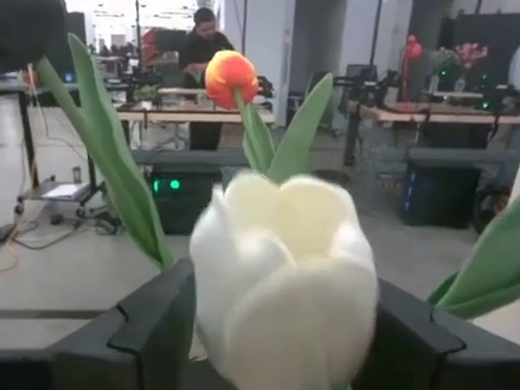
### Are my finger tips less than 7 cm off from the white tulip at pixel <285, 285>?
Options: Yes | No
Yes

